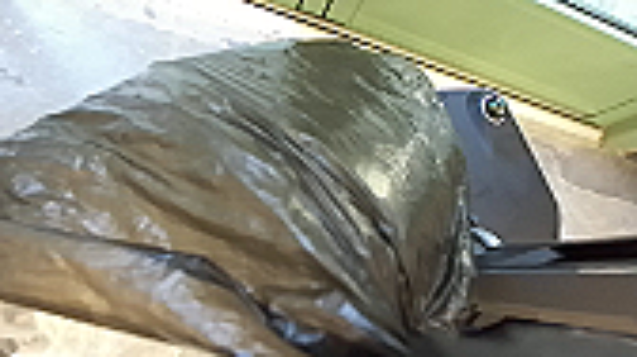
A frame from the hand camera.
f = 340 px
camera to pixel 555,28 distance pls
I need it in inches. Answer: 33.6 in
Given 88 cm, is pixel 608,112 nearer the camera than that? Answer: no
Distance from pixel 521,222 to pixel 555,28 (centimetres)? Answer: 58.2 cm
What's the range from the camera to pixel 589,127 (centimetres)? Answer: 117.1 cm
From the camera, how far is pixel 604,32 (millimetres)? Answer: 846 mm
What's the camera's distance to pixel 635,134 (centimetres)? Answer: 111.9 cm
